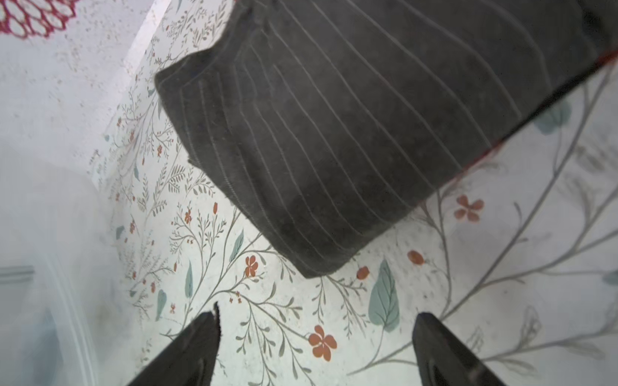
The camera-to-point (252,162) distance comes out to 133 mm.
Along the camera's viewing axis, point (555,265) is 97 mm out.
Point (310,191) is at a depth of 116 mm.
